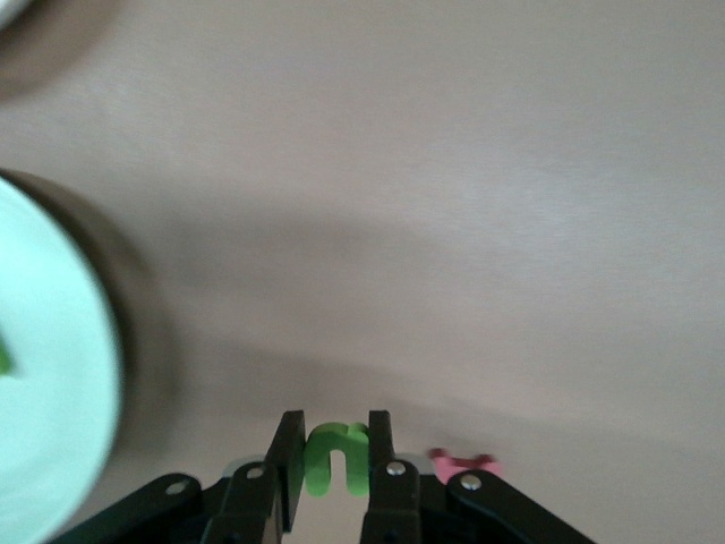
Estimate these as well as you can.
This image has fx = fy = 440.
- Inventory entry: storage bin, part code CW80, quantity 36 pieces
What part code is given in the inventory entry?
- The part code is CW80.
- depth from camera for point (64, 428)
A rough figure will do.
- ~21 centimeters
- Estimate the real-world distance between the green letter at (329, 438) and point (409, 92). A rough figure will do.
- ~15 centimeters
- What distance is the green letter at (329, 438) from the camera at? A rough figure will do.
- ~15 centimeters
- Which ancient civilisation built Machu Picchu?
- The Inca
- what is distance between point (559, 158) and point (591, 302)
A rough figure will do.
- ~7 centimeters
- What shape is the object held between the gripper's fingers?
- It is a rounded arch, like an upside-down U or a letter n.
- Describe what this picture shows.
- A black two-fingered gripper holds a small green arch-shaped piece above a plain greyish surface, with a pink piece near the gripper and part of a round, pale turquoise object at the left.
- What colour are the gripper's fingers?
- The gripper's fingers are black.
